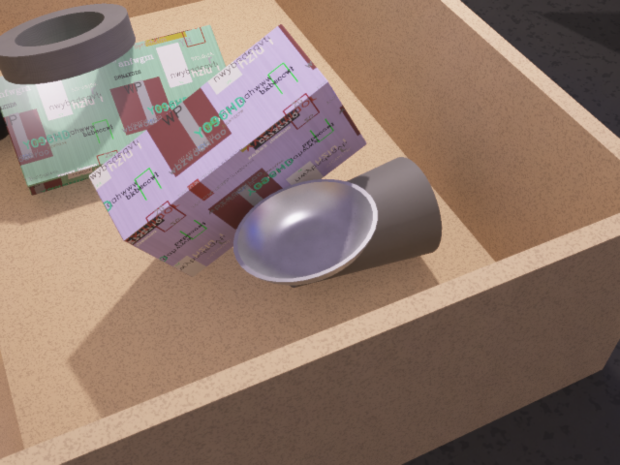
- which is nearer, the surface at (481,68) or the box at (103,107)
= surface at (481,68)
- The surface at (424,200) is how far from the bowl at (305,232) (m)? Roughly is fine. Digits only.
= 0.09
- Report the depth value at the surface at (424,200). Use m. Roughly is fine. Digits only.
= 0.55
